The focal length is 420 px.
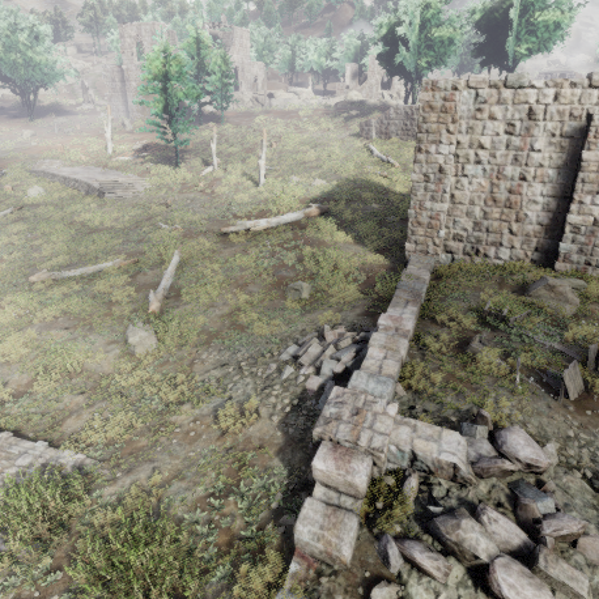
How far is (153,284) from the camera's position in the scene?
16.2 m

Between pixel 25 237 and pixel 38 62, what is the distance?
4649cm

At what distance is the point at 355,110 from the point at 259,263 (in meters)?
34.2

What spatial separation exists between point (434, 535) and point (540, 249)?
11.3 m

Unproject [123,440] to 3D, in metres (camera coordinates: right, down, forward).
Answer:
(-3.81, 3.01, 9.59)

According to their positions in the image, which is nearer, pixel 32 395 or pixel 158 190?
pixel 32 395

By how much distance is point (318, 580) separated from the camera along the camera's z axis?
6.37 meters

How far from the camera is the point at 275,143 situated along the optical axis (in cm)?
3648

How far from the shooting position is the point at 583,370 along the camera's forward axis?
9.40 meters

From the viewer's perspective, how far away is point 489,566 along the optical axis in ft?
19.1

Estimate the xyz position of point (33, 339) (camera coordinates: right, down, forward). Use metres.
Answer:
(-8.23, 1.17, 13.47)

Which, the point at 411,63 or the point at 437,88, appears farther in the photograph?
the point at 411,63

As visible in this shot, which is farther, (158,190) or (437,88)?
(158,190)

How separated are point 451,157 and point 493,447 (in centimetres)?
974

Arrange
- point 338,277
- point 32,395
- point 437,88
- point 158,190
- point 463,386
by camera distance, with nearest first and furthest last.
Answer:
1. point 463,386
2. point 32,395
3. point 437,88
4. point 338,277
5. point 158,190

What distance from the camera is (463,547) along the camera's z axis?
19.6 ft

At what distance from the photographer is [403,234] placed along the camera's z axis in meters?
18.2

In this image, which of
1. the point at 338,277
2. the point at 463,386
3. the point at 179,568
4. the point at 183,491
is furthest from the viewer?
the point at 338,277

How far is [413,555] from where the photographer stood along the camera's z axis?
6.05 m

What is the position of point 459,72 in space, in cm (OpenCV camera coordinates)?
(2650, -3758, 6506)

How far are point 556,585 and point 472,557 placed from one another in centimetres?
104

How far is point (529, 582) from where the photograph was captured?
5644mm

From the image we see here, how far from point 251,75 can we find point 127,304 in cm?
6970
